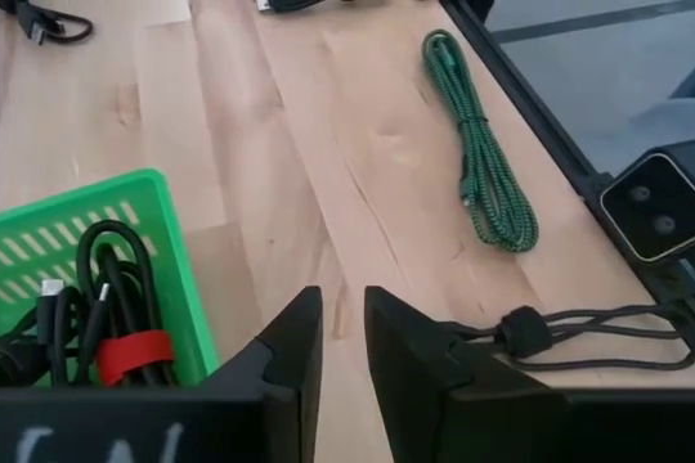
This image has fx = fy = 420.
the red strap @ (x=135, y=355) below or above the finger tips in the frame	below
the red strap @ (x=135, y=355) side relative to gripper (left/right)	left
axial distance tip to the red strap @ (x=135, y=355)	4.1 cm
